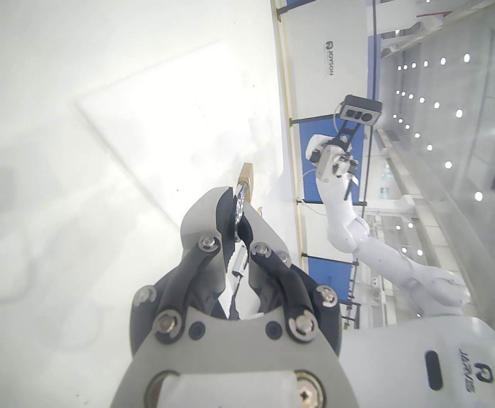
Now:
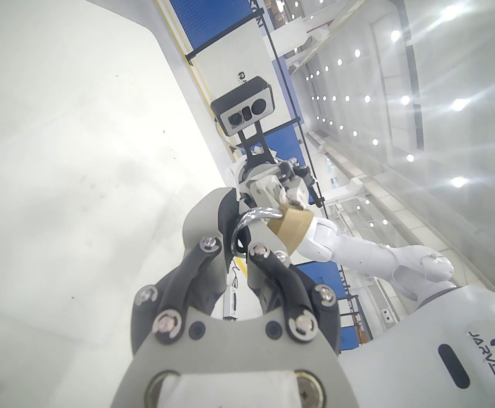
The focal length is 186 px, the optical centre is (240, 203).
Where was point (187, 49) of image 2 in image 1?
[280, 2]
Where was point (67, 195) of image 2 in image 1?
[185, 119]
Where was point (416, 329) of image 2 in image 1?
[412, 336]
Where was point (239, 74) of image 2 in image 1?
[326, 43]
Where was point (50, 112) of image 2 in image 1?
[187, 46]
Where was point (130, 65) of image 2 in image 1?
[244, 15]
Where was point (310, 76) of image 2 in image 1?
[403, 66]
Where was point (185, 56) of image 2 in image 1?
[276, 10]
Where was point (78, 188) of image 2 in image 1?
[192, 117]
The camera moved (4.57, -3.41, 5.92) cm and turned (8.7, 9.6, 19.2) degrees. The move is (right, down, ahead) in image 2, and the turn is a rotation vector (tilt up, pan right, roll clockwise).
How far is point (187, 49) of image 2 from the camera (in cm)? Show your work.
Same point in image 1: (280, 2)
Lens distortion: too large to triangulate
Estimated depth ≈ 245.8 cm
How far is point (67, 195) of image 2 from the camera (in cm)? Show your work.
Same point in image 1: (185, 119)
Lens distortion: too large to triangulate
Estimated depth ≈ 20.4 cm
